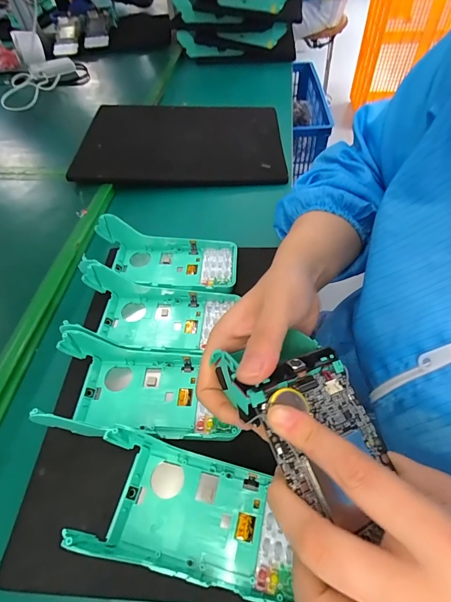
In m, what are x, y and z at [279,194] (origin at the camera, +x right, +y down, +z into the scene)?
(0.087, -0.173, 0.522)

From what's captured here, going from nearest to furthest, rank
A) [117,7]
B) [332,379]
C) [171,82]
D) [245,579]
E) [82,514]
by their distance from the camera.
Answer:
[332,379] < [245,579] < [82,514] < [171,82] < [117,7]

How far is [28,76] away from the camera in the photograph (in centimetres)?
75.8

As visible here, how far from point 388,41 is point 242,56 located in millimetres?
1272

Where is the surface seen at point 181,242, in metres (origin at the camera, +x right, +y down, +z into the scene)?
(-0.058, -0.075, 0.419)

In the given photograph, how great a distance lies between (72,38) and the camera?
0.88 m

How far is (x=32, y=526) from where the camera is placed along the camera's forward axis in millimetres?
256

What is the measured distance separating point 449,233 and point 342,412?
0.14 metres

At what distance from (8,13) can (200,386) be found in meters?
1.51

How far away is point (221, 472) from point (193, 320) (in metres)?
0.15

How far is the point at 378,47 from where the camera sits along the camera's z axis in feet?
5.37

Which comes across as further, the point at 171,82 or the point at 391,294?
the point at 171,82

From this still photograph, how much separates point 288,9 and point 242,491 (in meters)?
0.95

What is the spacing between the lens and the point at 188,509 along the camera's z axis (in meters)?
0.25

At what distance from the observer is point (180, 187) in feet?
1.70

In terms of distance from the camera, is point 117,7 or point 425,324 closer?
point 425,324

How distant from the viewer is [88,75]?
792mm

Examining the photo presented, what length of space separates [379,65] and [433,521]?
2137 mm

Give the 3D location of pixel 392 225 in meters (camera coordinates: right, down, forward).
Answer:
(0.127, -0.058, 0.246)

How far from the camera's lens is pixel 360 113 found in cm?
35.0

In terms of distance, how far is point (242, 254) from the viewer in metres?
0.42

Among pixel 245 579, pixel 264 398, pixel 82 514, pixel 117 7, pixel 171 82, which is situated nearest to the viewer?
pixel 264 398
